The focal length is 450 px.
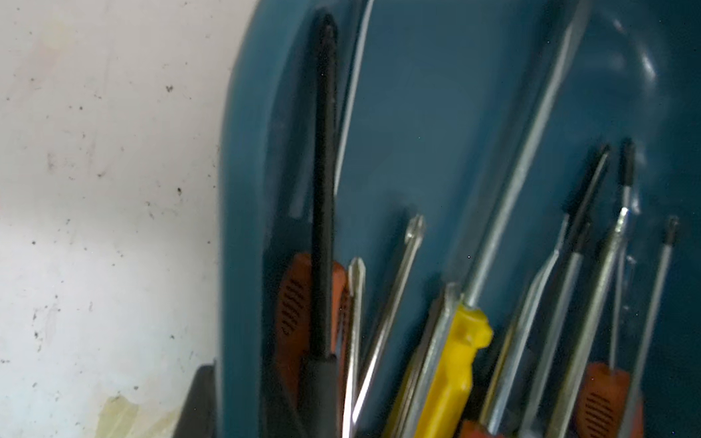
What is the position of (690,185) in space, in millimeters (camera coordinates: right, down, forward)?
(105, -13, 176)

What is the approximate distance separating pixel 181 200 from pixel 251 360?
0.326 feet

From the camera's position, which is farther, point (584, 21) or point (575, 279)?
point (575, 279)

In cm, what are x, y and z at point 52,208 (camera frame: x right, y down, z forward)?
(-10.5, -0.2, 14.1)

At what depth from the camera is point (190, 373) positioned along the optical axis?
16.5 cm

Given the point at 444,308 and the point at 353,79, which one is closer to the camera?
the point at 353,79

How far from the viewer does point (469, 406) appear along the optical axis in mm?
184

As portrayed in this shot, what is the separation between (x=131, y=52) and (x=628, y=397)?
20.6cm

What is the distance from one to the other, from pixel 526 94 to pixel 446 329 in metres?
0.08

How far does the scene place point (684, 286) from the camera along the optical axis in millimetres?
185

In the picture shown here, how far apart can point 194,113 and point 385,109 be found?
69 millimetres

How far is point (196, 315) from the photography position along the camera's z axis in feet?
0.54

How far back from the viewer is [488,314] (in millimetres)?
180

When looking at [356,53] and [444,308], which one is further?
[444,308]

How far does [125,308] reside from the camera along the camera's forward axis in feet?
0.50

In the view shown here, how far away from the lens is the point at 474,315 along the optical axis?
16.9cm

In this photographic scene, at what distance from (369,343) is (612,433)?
0.290 ft

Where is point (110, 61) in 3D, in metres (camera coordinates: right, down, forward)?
(-0.087, -0.053, 0.143)

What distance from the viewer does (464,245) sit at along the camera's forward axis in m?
0.17

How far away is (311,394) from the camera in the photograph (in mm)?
125
